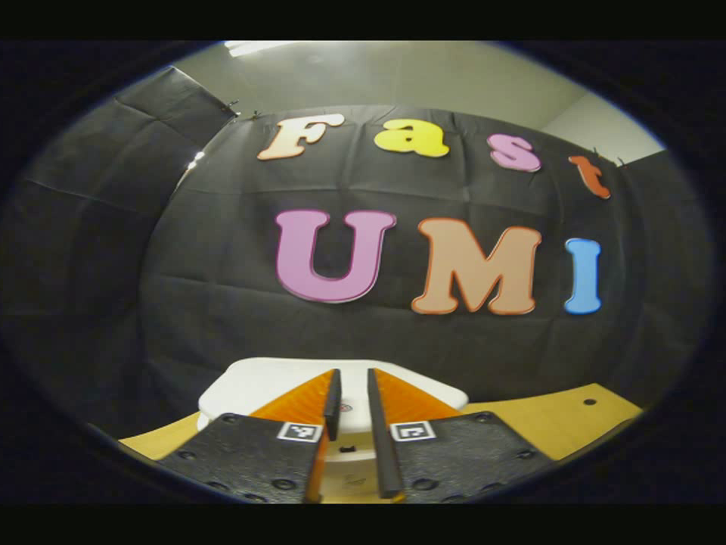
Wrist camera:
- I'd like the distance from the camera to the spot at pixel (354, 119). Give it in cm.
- approximately 65.5 centimeters
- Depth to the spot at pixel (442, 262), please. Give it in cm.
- approximately 55.3 centimeters
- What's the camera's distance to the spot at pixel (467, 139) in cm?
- approximately 61.0 centimeters
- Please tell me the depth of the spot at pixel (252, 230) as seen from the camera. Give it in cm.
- approximately 59.9 centimeters
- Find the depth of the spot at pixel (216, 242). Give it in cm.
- approximately 58.8 centimeters
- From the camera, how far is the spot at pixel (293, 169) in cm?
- approximately 62.8 centimeters
